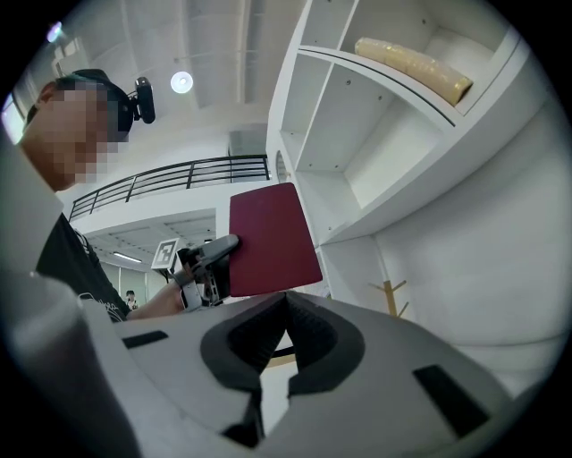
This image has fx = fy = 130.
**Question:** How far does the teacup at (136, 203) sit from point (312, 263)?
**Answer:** Not visible.

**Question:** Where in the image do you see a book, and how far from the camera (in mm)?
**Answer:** (272, 236), 247 mm

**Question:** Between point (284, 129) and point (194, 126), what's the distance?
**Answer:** ~3597 mm.

